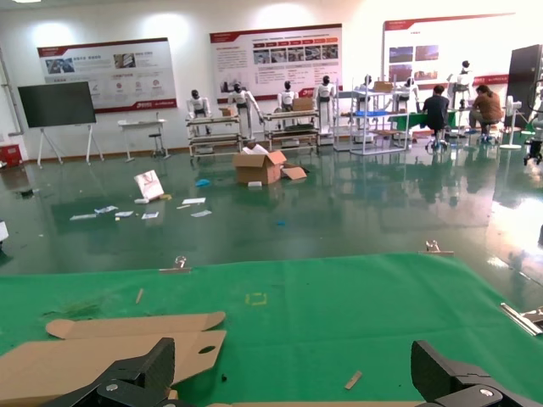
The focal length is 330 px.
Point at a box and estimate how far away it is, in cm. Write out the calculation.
Location: (253, 167)
Endpoints: (236, 169), (280, 167)
Size in pixels = √((280 - 236)² + (169 - 167)²) = 44 px
Physical size ≈ 60.2 cm
Depth = focal length × physical size / size in pixels = 330 × 60.2 / 44 = 451.5 cm
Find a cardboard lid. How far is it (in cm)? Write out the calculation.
Location: (117, 326)
Endpoints: (46, 330), (221, 321)
Size in pixels = √((221 - 46)² + (330 - 321)²) = 175 px
Physical size ≈ 30.1 cm
Depth = focal length × physical size / size in pixels = 330 × 30.1 / 175 = 56.8 cm
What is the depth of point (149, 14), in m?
5.986
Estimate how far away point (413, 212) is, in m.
3.321
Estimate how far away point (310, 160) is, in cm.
593.0
